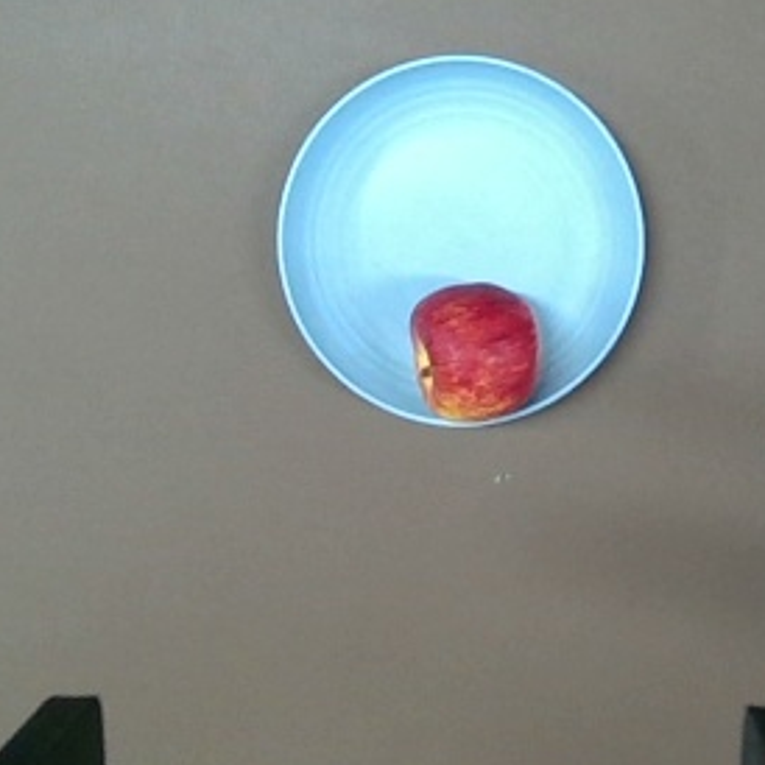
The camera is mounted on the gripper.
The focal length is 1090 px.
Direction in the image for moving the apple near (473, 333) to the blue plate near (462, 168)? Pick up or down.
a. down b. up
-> b. up
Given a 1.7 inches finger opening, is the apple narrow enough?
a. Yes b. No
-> b. No
